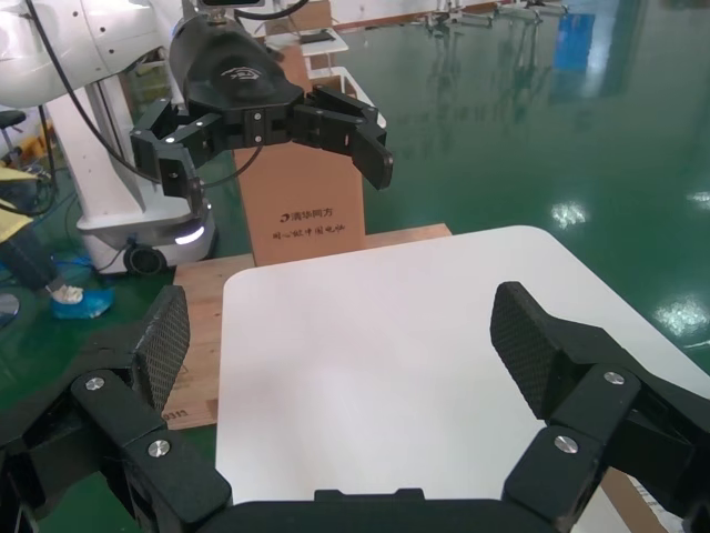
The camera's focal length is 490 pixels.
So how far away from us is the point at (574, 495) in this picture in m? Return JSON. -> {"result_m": 0.073}
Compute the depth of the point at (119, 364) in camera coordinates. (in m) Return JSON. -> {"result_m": 0.102}
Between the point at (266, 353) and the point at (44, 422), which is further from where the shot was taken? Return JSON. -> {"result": "point at (266, 353)"}
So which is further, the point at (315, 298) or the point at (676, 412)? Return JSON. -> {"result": "point at (315, 298)"}
